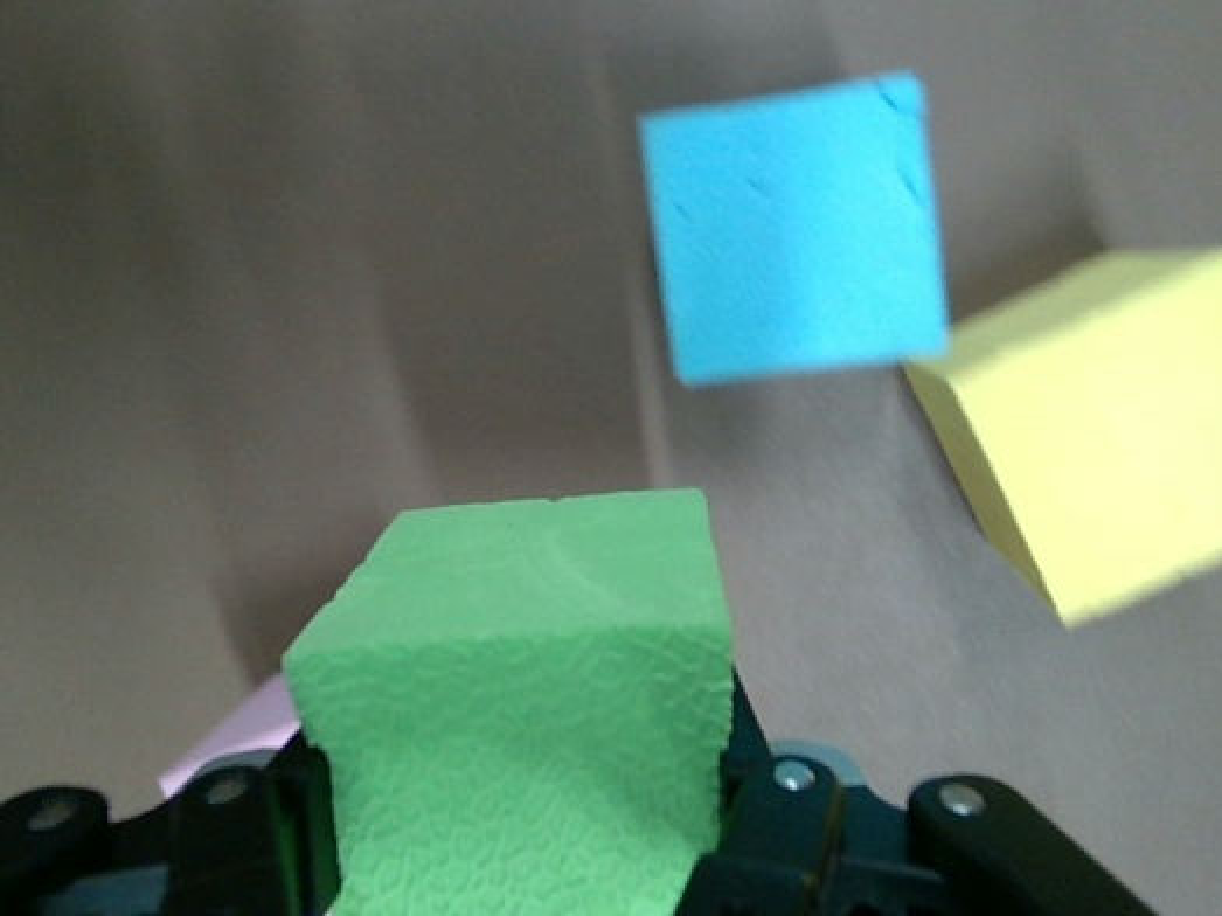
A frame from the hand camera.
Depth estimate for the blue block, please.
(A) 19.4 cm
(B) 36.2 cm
(A)
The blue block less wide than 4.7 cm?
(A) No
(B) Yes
(A)
